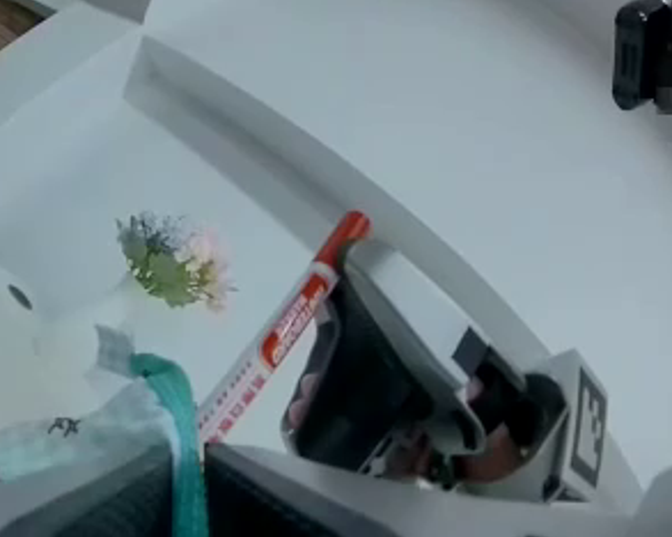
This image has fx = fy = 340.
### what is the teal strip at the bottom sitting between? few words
two dark gripper fingers

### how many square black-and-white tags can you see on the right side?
There is one square black-and-white tag.

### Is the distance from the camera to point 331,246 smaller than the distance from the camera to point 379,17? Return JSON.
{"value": true}

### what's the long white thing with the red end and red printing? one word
Marker

